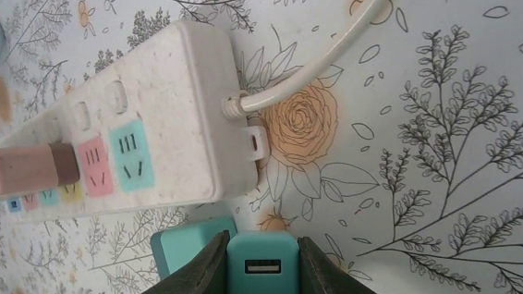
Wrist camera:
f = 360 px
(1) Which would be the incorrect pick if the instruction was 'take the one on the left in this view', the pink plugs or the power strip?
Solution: the power strip
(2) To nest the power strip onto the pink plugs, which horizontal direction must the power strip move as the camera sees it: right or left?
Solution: left
